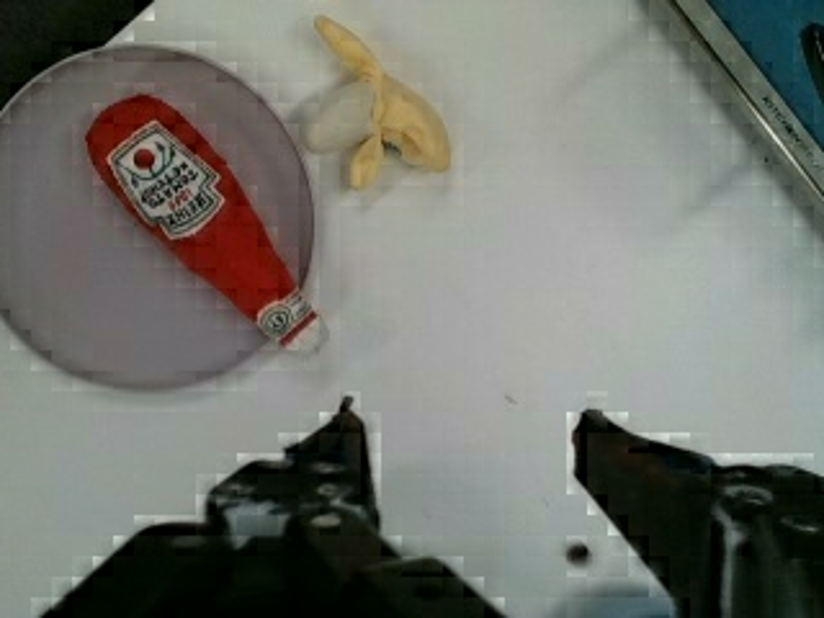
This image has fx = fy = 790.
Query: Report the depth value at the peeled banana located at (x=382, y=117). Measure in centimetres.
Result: 55.5 cm
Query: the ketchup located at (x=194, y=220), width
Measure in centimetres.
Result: 6.2 cm
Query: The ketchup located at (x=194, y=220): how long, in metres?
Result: 0.218 m
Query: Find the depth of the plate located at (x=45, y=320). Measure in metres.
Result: 0.565 m
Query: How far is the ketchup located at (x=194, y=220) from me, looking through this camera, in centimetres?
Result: 53.2 cm
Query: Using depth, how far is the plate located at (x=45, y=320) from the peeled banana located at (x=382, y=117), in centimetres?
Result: 27.8 cm
